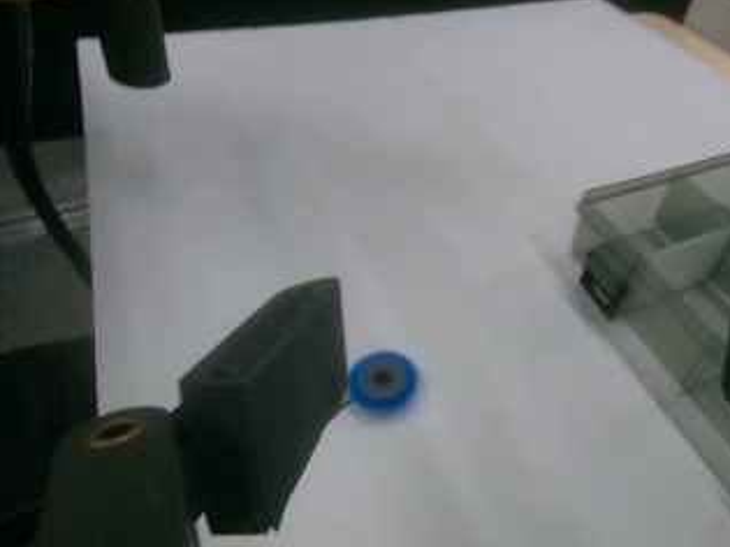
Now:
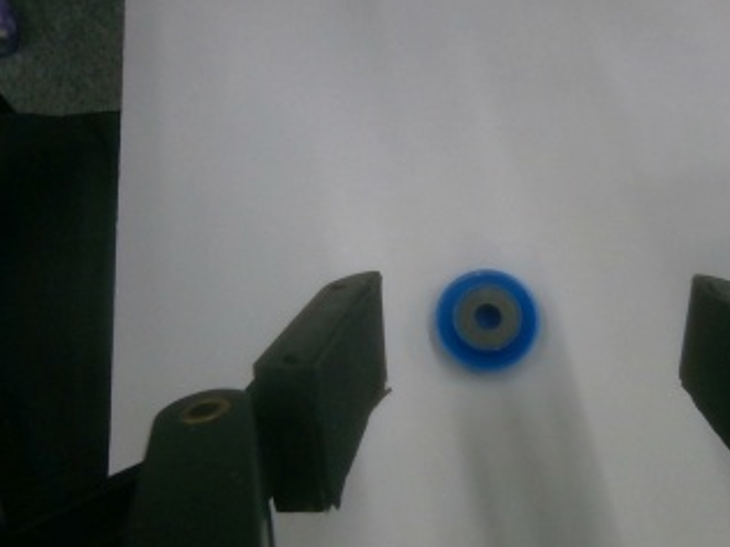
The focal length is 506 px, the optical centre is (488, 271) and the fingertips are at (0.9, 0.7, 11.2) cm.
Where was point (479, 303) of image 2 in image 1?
[376, 370]
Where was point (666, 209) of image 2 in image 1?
[492, 294]
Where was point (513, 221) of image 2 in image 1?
[391, 319]
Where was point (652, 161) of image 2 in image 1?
[476, 268]
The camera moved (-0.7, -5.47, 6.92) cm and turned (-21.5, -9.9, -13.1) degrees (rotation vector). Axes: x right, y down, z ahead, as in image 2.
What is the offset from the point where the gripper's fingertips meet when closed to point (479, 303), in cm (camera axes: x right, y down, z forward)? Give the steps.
Match in image 1: (376, 370)
Lens distortion: small
With the camera's turn undone = (376, 370) rotated by (21.5, 9.9, 13.1) degrees = (468, 161)
Parallax in y = 161 - 303 = -142 px
Pixels from centre = 161 - 271 = -110 px
Depth = (focal length * move down - pixels from centre * move ahead) / parallax = (506 * (-5.47) - (-110) * 6.92) / (-142) = (-2767.82 - (-761.2)) / (-142) = -2006.62 / (-142) = 14.1 cm
Right of the camera = (x - centre x) * depth / focal length = (479 - 488) * 14.1 / 506 = -0.3 cm
Down from the camera = (y - centre y) * depth / focal length = (303 - 271) * 14.1 / 506 = 0.9 cm
Offset = (right, down, depth) - fingertips = (-0.3, 0.9, 14.1) - (0.9, 0.7, 11.2) = (-1.2, 0.2, 2.9) cm
Between the fingers? no
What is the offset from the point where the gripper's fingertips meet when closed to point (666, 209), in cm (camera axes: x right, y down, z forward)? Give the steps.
Match in image 1: (492, 294)
Lens distortion: small
With the camera's turn undone = (492, 294) rotated by (21.5, 9.9, 13.1) degrees = (601, 109)
Parallax in y = 109 - 209 = -100 px
Pixels from centre = 109 - 271 = -162 px
Depth = (focal length * move down - pixels from centre * move ahead) / parallax = (506 * (-5.47) - (-162) * 6.92) / (-100) = (-2767.82 - (-1121.04)) / (-100) = -1646.78 / (-100) = 16.5 cm
Right of the camera = (x - centre x) * depth / focal length = (666 - 488) * 16.5 / 506 = 5.8 cm
Down from the camera = (y - centre y) * depth / focal length = (209 - 271) * 16.5 / 506 = -2.0 cm
Offset = (right, down, depth) - fingertips = (5.8, -2.0, 16.5) - (0.9, 0.7, 11.2) = (4.9, -2.7, 5.3) cm
Between the fingers? no
